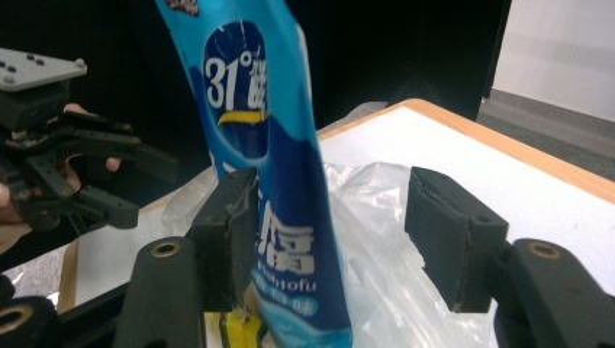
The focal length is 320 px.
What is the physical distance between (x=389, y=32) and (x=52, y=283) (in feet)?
5.55

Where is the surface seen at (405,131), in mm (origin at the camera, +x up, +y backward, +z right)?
(63, -467, 146)

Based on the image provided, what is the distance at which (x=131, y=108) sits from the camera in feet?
3.34

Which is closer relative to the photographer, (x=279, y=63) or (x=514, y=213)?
(x=279, y=63)

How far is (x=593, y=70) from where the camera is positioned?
1285 mm

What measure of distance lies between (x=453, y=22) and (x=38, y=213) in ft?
4.37

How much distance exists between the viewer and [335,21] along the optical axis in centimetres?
122.9

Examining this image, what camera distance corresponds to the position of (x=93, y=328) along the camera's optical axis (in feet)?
0.20

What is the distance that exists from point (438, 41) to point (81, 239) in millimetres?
1322

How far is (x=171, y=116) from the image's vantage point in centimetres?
109.8

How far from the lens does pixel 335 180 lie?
0.36m

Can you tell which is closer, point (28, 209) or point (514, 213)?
point (28, 209)

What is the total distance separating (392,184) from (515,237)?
0.414ft

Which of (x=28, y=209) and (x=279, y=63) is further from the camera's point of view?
(x=28, y=209)

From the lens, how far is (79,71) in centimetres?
23.2

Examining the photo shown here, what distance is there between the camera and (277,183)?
0.13 m

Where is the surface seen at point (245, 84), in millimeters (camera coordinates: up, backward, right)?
(41, -146, -28)

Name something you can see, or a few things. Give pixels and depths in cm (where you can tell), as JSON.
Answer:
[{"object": "plastic bag", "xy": [383, 254]}, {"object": "snack pouch", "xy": [279, 181], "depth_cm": 13.2}]
